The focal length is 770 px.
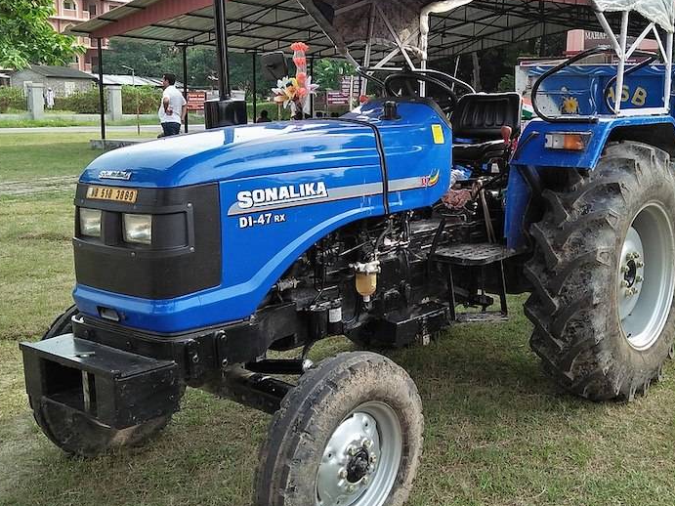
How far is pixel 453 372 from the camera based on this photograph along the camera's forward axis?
4.36m

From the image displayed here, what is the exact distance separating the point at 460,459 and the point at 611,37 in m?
2.19

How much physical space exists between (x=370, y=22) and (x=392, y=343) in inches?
71.6

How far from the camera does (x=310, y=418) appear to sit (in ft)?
8.16

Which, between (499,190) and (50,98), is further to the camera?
(50,98)

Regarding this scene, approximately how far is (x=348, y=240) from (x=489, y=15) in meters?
8.55

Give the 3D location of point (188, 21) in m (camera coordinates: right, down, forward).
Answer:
(-2.94, -4.59, 15.24)

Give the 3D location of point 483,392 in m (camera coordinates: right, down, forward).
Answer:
(0.77, 0.74, 4.06)

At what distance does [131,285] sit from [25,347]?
18.4 inches

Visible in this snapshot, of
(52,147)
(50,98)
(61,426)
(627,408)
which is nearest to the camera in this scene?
(61,426)

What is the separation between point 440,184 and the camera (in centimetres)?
358

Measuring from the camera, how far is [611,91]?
5.76 metres

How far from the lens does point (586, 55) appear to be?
362 centimetres

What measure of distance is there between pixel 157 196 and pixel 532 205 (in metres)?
2.14

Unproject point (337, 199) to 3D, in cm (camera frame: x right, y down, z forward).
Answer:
(0, -21, 303)

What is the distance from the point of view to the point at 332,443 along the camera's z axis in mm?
2655

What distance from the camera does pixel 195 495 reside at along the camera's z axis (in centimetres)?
311

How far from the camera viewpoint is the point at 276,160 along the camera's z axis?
282cm

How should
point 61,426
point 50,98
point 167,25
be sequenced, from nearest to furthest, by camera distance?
point 61,426 → point 167,25 → point 50,98

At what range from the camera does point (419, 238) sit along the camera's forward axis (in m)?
3.63

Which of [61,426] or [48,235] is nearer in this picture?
[61,426]

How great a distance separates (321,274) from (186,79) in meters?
15.6

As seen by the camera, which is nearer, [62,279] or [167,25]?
[62,279]
